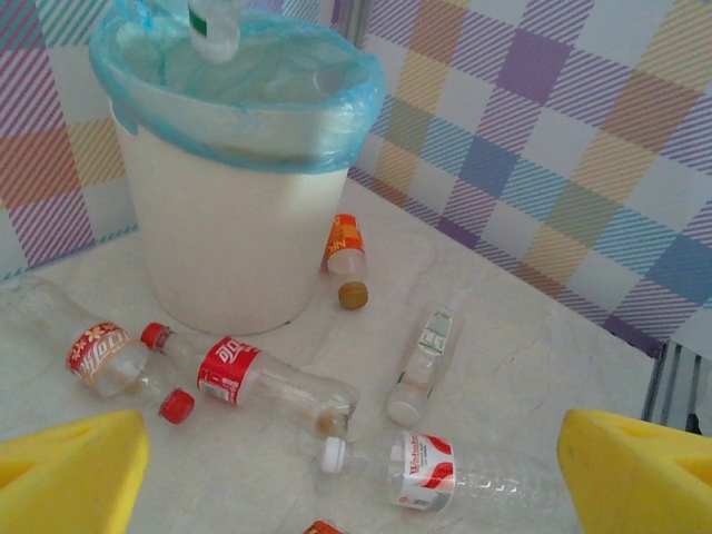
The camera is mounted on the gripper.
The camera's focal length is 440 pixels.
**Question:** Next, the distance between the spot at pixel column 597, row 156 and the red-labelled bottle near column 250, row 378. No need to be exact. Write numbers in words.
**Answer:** Sixty centimetres

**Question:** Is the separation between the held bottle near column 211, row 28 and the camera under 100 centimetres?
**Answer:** Yes

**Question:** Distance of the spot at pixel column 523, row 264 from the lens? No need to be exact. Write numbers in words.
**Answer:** Eighty-two centimetres

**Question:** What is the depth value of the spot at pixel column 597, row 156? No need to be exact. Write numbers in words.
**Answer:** Sixty-seven centimetres

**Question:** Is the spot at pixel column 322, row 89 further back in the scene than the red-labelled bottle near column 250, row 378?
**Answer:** Yes

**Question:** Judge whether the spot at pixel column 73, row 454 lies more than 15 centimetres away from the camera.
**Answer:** No

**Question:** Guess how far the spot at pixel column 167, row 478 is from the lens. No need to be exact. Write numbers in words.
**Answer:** Forty-one centimetres

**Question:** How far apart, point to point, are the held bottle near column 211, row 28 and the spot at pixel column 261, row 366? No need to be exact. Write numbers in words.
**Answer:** Thirty-four centimetres

